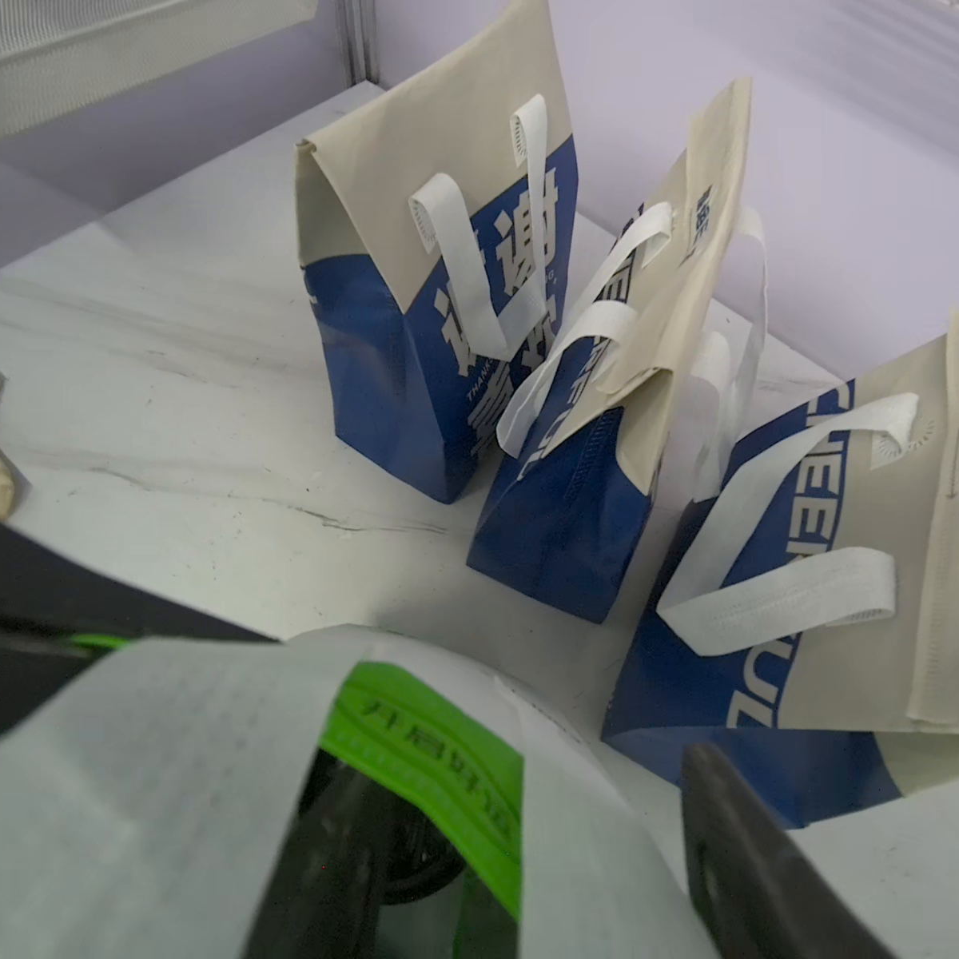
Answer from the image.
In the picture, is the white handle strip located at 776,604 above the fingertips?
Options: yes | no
yes
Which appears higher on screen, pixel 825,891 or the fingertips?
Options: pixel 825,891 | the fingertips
the fingertips
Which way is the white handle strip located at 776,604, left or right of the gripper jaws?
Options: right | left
right
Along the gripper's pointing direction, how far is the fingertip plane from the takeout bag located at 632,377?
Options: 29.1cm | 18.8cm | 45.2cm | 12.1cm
12.1cm
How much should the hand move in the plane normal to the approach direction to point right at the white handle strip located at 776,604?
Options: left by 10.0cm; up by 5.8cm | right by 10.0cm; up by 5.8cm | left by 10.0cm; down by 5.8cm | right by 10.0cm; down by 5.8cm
right by 10.0cm; down by 5.8cm
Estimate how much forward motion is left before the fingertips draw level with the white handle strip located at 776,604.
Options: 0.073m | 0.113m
0.113m
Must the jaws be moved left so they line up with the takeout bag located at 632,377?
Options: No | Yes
No
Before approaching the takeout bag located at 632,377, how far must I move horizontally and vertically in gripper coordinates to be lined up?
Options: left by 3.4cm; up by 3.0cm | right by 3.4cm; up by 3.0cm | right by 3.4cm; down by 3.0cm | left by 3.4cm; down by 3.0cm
right by 3.4cm; up by 3.0cm
